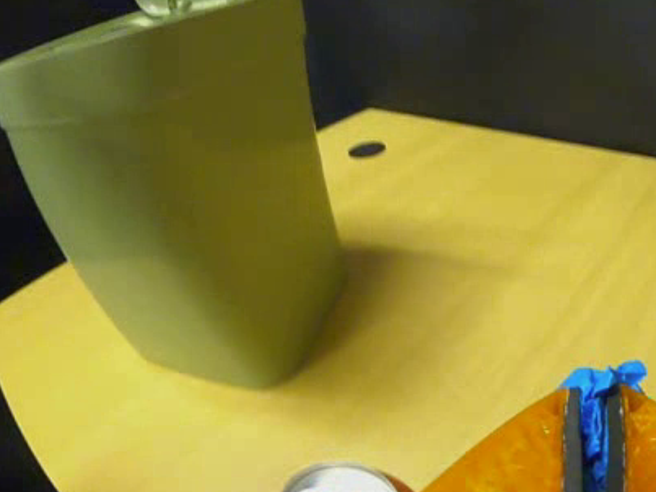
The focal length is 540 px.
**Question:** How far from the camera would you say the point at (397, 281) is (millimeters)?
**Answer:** 501 mm

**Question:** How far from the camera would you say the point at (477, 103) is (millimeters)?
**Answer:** 730 mm

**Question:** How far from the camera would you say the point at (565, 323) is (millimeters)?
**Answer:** 391 mm

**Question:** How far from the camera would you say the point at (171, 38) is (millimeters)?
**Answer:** 257 mm

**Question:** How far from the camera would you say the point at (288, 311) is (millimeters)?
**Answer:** 420 mm

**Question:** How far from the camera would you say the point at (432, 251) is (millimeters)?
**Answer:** 526 mm

